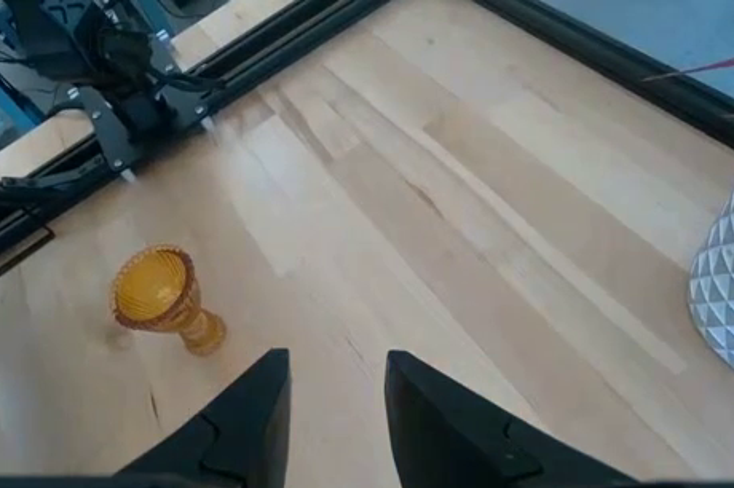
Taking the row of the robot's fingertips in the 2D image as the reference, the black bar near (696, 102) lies above it.
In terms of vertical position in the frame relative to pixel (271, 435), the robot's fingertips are further up.
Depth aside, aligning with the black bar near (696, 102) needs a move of 0.299 m right and 0.049 m up.
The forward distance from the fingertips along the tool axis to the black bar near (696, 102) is 0.323 m.
